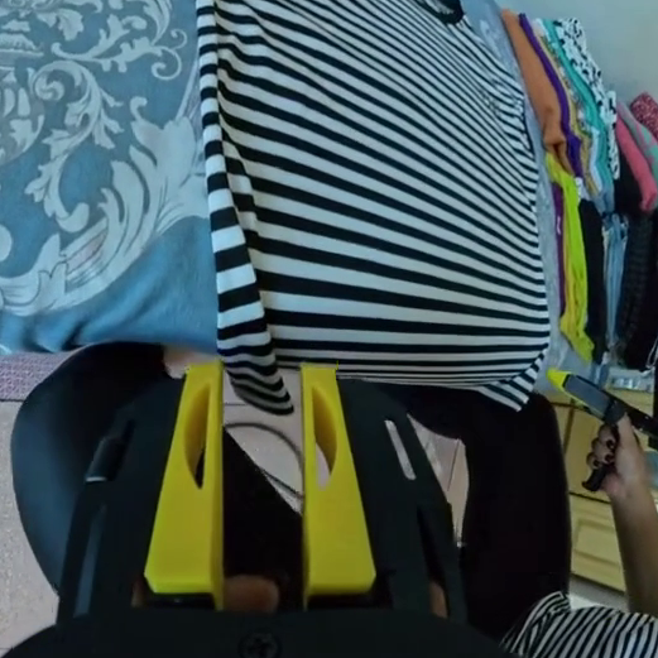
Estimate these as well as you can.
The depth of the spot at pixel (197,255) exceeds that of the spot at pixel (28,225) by 84 millimeters.
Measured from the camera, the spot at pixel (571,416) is 2224 millimeters away.
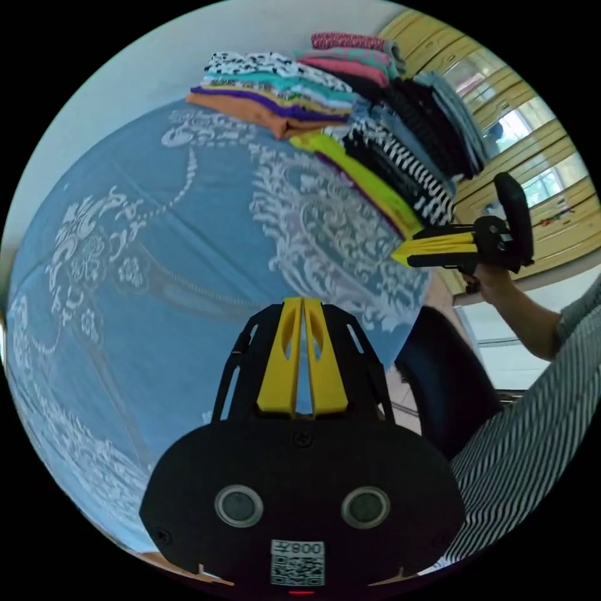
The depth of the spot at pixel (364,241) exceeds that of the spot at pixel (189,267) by 162 millimeters.
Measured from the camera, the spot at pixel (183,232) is 334 millimeters away.
